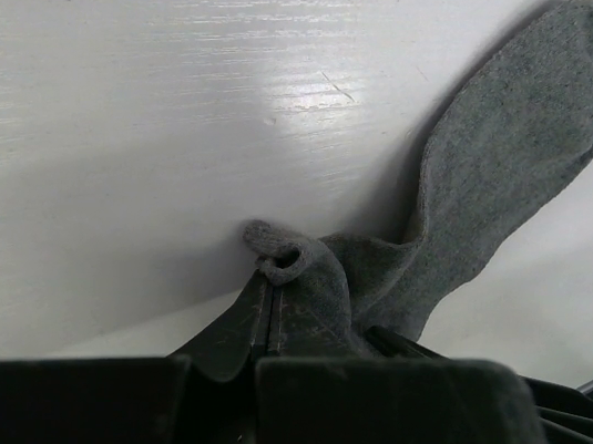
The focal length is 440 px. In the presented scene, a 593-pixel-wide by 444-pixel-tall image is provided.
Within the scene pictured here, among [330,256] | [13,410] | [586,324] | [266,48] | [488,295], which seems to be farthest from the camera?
[586,324]

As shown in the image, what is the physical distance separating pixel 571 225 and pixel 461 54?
0.138 metres

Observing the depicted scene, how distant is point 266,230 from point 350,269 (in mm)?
40

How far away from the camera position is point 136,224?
120 mm

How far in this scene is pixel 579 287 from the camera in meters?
0.272

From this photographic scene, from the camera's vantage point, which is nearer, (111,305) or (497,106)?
(111,305)

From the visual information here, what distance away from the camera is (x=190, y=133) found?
0.114 meters

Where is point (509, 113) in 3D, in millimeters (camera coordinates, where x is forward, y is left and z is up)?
(160, -78, 40)

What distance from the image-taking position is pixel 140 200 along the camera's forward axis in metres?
0.117

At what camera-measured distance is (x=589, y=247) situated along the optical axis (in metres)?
0.248

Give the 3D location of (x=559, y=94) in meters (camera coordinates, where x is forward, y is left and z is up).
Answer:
(0.163, -0.099, 0.048)

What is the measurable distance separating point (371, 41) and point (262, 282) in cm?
7.6

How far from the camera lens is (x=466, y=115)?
0.151 meters

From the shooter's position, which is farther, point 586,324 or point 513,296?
point 586,324

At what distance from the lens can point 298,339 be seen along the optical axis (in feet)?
0.278

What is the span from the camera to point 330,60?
0.121 metres

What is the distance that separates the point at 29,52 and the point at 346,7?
0.251 feet

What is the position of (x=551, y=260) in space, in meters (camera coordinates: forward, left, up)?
(0.237, -0.140, -0.021)

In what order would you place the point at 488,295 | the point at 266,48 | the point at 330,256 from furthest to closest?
the point at 488,295, the point at 330,256, the point at 266,48

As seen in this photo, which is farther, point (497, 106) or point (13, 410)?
point (497, 106)

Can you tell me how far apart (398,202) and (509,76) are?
0.187ft

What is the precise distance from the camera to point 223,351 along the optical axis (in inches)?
3.10

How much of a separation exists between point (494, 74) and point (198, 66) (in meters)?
0.100
